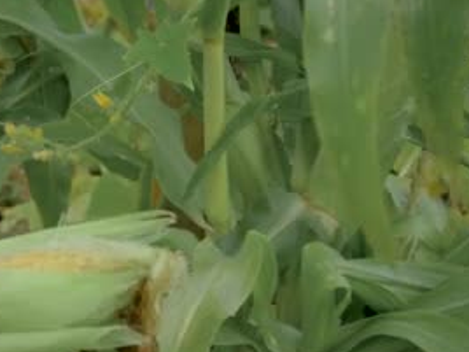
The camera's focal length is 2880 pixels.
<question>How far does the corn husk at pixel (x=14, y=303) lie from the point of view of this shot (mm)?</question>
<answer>1994 mm.</answer>
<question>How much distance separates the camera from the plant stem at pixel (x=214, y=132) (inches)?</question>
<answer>84.6 in.</answer>
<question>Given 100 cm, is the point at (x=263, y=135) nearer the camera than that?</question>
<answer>No.</answer>
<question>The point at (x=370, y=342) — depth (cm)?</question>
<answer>214.2 cm.</answer>
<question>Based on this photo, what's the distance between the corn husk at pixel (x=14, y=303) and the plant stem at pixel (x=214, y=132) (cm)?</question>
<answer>24.9 cm.</answer>
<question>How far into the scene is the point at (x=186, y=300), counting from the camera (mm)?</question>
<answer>2041 mm.</answer>
